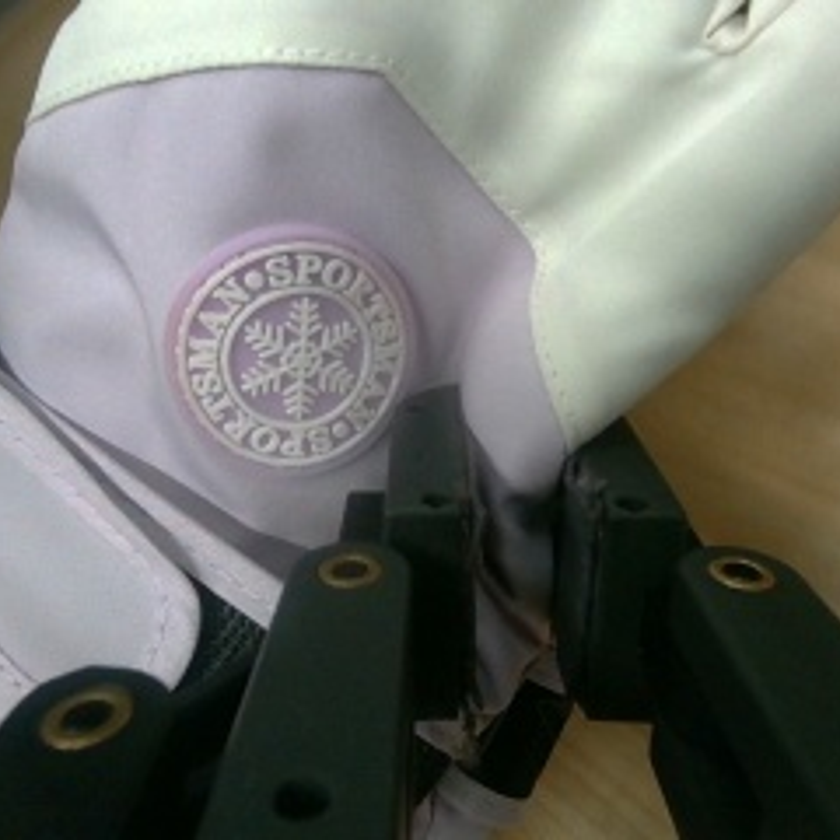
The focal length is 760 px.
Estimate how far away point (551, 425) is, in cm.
8.7
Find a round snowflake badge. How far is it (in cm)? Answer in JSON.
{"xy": [288, 351], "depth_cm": 8.3}
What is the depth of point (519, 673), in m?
0.098
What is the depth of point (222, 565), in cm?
8.2
